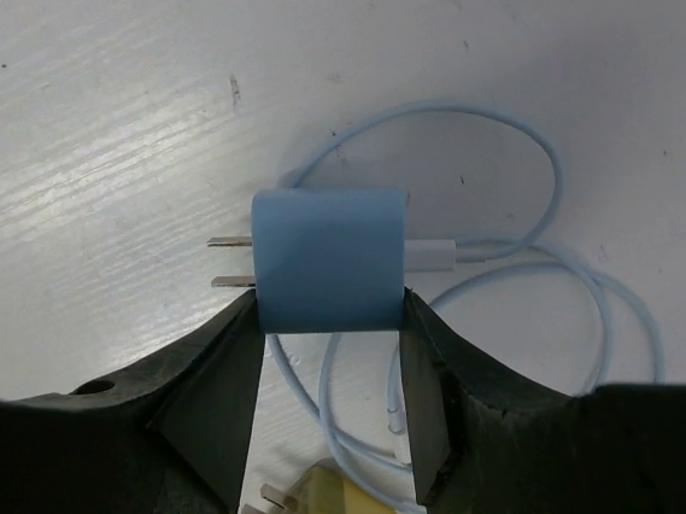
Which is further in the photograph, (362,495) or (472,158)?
(362,495)

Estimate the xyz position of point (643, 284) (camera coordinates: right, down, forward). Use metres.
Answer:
(0.112, 0.010, 0.174)

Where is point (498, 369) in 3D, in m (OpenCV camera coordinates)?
(0.028, 0.021, 0.087)

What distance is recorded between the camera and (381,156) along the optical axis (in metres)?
0.154

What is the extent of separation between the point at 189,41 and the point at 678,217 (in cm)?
17.5

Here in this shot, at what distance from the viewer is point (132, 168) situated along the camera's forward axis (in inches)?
6.03

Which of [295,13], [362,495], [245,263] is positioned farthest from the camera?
[362,495]

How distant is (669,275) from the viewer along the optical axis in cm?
17.3

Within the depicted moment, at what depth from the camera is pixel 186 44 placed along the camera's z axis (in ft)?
0.462

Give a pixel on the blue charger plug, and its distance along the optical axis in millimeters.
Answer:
(329, 252), 129 millimeters

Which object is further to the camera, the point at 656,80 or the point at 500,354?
the point at 500,354

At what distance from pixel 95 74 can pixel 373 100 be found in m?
0.086

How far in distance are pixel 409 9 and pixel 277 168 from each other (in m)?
0.063

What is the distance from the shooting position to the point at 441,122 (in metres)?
0.151

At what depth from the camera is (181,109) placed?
0.147m

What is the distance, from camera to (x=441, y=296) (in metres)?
0.172

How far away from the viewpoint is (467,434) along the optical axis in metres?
0.062

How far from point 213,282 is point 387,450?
0.099 metres
